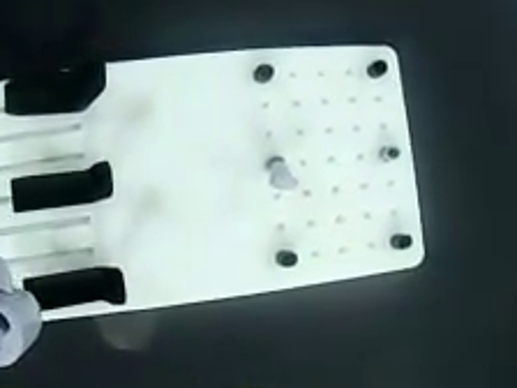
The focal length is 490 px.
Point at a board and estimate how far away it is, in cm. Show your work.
Pixel: (333, 91)
Edge pixels: (179, 56), (207, 300)
Span in the image = √((207 − 179)² + (300 − 56)²) = 246 px
True span ≈ 15.7 cm
Depth = focal length × true span / span in the image = 490 × 15.7 / 246 = 31.3 cm
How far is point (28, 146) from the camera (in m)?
0.27
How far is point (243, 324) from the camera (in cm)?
31.3
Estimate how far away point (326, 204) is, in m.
0.32
